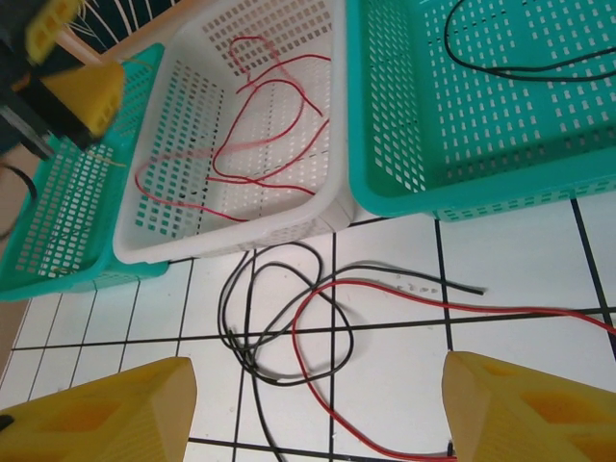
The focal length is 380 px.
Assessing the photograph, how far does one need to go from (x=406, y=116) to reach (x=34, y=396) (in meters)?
0.628

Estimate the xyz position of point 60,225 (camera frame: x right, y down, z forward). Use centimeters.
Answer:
(-38.5, -1.4, 58.6)

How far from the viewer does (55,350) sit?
563mm

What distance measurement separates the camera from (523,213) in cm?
29.4

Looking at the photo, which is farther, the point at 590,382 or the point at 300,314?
the point at 300,314

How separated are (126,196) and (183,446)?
0.375 m

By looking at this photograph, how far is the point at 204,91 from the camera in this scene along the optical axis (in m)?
0.526

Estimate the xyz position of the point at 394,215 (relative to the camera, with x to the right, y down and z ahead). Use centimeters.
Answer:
(5.4, -1.2, 23.7)

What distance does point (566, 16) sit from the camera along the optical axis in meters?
0.334

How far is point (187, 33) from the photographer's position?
506mm

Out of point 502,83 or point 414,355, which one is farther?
point 502,83

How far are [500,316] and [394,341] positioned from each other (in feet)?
0.272

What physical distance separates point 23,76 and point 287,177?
26.3 cm

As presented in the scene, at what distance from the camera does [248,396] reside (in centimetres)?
36.0

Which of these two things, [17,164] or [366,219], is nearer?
[366,219]

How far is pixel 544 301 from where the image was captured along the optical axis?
26.5 cm

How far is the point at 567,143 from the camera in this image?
11.53 inches
